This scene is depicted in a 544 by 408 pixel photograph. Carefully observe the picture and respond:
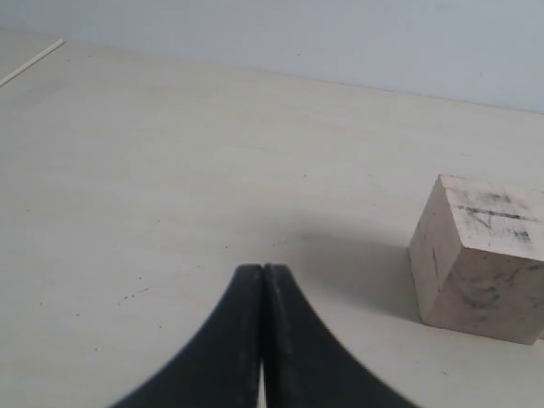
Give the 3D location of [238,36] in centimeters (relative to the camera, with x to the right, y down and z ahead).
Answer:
(-4.7, -23.6, 63.4)

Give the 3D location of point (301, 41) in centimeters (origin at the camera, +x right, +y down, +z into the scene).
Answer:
(4.1, -22.6, 62.6)

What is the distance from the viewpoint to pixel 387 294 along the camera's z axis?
348 mm

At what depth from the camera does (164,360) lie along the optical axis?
0.289 m

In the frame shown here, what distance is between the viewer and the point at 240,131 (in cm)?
52.0

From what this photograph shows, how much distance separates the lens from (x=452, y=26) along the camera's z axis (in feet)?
1.938

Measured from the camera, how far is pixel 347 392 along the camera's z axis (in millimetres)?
67

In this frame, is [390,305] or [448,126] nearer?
[390,305]

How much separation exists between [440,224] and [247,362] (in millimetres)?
272

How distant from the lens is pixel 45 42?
2.177ft

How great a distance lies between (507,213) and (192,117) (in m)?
0.354

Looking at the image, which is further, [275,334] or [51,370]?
[51,370]

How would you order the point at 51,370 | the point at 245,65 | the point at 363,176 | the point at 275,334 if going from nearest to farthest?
the point at 275,334
the point at 51,370
the point at 363,176
the point at 245,65

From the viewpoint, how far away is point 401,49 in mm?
615

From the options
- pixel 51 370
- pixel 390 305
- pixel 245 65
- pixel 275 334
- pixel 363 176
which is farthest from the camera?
pixel 245 65

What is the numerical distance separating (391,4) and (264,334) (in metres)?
0.583

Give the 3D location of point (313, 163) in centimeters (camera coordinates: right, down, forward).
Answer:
(4.4, -4.3, 48.1)

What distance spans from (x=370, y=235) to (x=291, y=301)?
0.312 m

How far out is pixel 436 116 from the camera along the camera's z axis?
23.68 inches

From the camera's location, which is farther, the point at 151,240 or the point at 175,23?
the point at 175,23

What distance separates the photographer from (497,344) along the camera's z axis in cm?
32.3

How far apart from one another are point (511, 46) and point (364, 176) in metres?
0.306

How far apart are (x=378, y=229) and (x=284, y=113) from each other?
22.2cm
